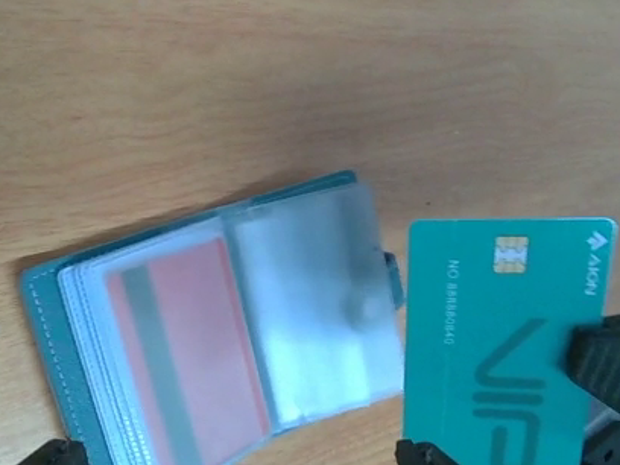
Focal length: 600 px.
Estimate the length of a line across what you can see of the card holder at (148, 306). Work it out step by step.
Actual size: about 9.7 cm
Edges: (187, 218), (262, 443)
Apparent size = sqrt((262 - 187)^2 + (443 - 218)^2) = 237 px
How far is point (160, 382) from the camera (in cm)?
21.4
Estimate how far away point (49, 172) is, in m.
0.203
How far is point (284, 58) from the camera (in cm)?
26.6
